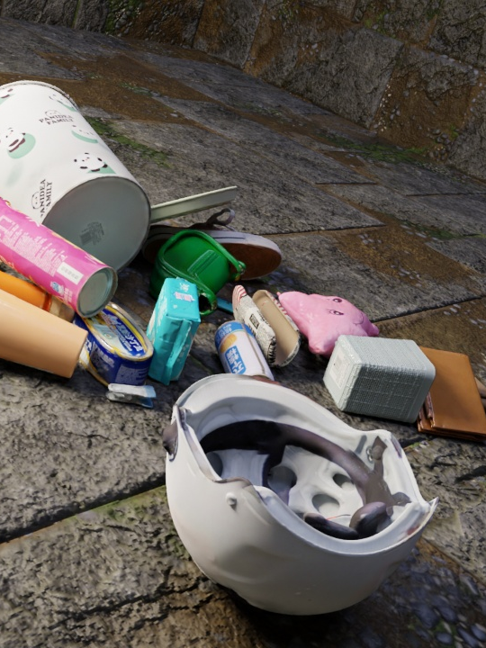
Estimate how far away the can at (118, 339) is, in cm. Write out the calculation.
Opposite edges: (112, 302), (112, 383)
True size ~ 10.0 cm
Apparent size = 383 - 302 = 81 px
Focal length ~ 830 px
Depth = focal length * true size / apparent size = 830 * 10.0 / 81 = 102.5 cm
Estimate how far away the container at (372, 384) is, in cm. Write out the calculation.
Opposite edges: (323, 377), (435, 377)
True size ~ 15.0 cm
Apparent size = 435 - 323 = 112 px
Depth = focal length * true size / apparent size = 830 * 15.0 / 112 = 111.2 cm
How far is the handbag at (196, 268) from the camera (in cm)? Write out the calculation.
Opposite edges: (206, 233), (156, 297)
True size ~ 12.2 cm
Apparent size = sqrt((206 - 156)**2 + (297 - 233)**2) = 81 px
Depth = focal length * true size / apparent size = 830 * 12.2 / 81 = 125.0 cm
